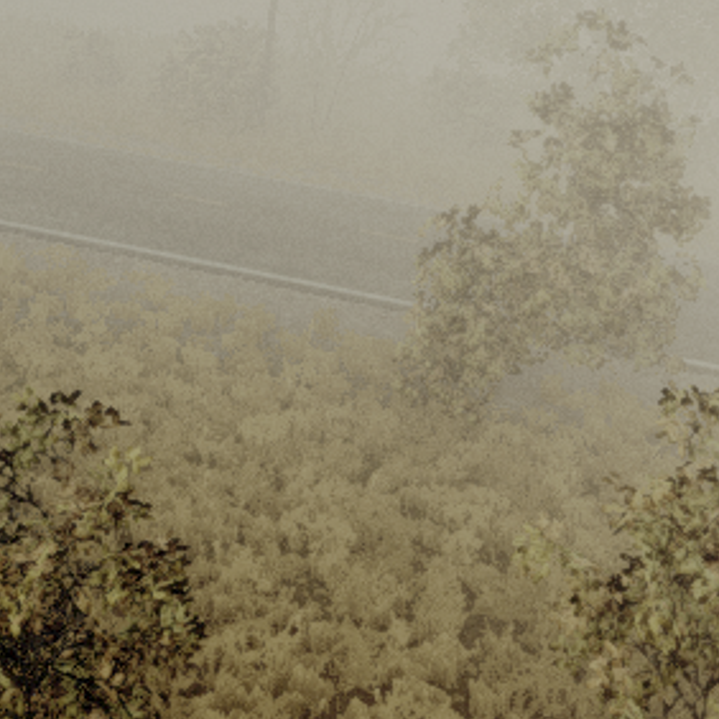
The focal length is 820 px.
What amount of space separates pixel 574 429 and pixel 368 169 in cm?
1507

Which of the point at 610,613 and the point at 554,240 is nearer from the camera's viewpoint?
the point at 610,613

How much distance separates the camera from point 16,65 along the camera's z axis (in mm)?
34222

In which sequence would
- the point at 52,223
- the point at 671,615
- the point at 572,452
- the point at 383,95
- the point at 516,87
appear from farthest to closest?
1. the point at 383,95
2. the point at 516,87
3. the point at 52,223
4. the point at 572,452
5. the point at 671,615

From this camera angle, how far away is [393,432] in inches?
495

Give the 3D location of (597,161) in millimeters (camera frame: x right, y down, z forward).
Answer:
(3472, -2888, 11483)

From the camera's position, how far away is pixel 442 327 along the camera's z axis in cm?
1226

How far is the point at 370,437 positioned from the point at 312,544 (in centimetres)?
284

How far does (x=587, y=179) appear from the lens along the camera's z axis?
37.9ft

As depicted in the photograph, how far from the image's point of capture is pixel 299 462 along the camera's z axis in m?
11.8

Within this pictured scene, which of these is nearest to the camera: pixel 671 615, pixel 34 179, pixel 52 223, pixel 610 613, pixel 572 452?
pixel 671 615

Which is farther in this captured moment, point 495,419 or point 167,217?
point 167,217

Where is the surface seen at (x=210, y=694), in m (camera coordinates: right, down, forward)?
(-1.39, 3.12, 8.10)

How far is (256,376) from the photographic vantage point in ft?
43.8

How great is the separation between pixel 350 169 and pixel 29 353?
15352mm

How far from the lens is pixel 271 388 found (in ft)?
44.2

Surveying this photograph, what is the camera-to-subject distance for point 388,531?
32.8 feet

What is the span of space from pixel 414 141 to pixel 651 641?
2664 centimetres

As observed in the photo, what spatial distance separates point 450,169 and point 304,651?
21.9 meters

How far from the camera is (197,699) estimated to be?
26.2ft

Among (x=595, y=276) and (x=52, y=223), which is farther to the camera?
(x=52, y=223)

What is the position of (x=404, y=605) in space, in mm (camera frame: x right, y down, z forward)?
(523, 2724, 9475)

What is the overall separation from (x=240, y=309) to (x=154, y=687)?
29.4 ft
